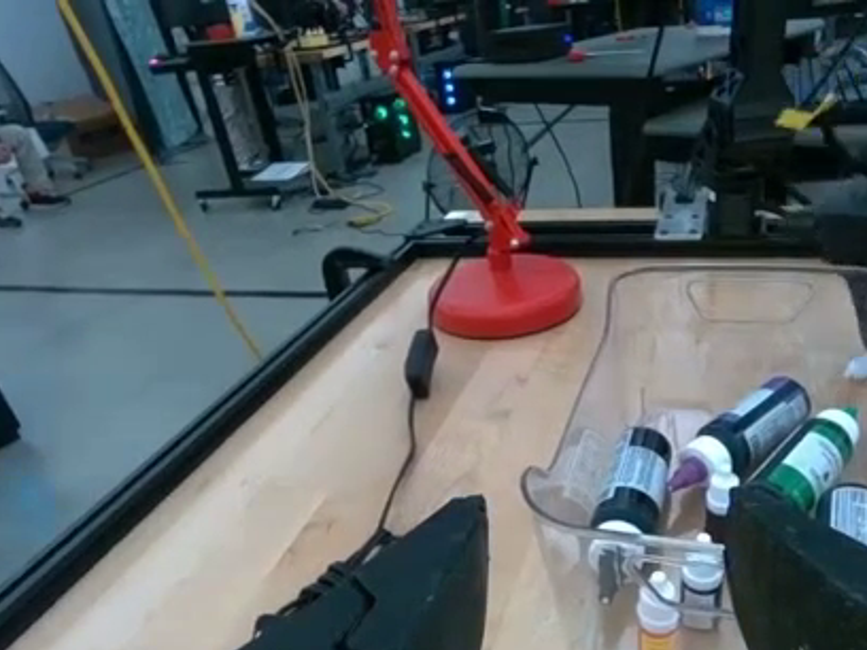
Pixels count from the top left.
How far is the white cap seen at (655, 608) in front of your fingers, counting only the direction they point?
a. 12.8 centimeters
b. 18.2 centimeters
a
How far should the fingers shift up or down, in the wrist frame, to be in line with the white cap seen at (655, 608)?
a. down 11.8 centimeters
b. up 11.8 centimeters
a
Estimate the left/right move needed to align the gripper with the white cap seen at (655, 608).
a. left 3.6 centimeters
b. right 3.6 centimeters
b
